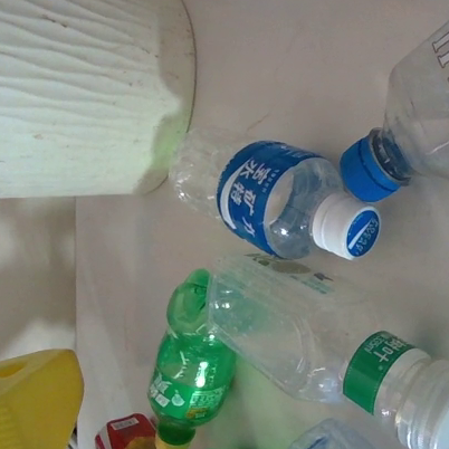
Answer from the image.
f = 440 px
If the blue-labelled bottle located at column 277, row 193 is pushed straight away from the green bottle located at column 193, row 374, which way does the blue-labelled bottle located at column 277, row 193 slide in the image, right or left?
Right
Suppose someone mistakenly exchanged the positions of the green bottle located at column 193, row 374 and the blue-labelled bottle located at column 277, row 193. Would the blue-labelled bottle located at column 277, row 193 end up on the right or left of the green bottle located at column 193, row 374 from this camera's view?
Left
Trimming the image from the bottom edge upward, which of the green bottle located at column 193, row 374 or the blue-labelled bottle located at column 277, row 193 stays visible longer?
The blue-labelled bottle
